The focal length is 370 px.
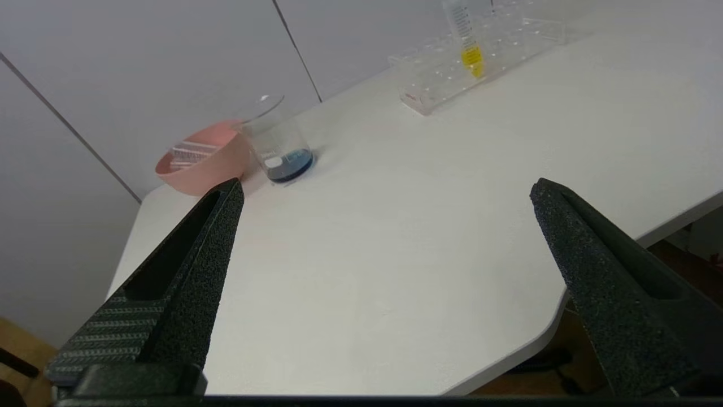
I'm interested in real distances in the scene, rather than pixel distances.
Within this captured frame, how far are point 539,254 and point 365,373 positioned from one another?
6.37 inches

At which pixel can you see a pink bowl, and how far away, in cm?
(203, 165), 50.6 cm

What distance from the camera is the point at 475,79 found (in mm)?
518

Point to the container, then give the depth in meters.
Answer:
[281, 144], 0.490 meters

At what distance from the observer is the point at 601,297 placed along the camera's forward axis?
83 millimetres

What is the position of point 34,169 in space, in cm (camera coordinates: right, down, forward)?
(-56.0, -5.4, 62.4)

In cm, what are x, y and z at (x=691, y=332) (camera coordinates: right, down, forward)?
(6.0, 2.4, 6.5)

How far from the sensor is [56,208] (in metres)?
0.67

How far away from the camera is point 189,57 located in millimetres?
613

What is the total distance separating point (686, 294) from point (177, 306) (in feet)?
0.34

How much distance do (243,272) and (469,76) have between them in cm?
39.8

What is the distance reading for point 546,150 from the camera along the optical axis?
1.213ft

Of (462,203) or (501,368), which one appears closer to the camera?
(501,368)

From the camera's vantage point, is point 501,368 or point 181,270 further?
point 501,368

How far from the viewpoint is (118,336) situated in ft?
0.22

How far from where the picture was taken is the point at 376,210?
0.40m

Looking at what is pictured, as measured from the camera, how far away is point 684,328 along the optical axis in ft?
0.21

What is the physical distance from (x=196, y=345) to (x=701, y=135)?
0.41 meters

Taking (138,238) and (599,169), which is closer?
(599,169)
